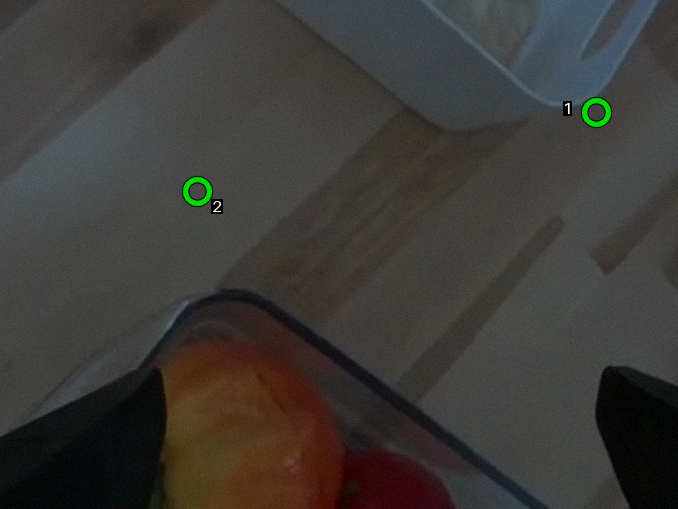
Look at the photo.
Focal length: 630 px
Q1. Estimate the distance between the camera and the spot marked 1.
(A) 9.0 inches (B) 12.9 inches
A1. (B) 12.9 inches

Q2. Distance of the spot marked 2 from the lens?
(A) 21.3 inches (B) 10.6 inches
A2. (B) 10.6 inches

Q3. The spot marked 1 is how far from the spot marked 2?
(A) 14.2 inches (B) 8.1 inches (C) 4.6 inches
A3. (B) 8.1 inches

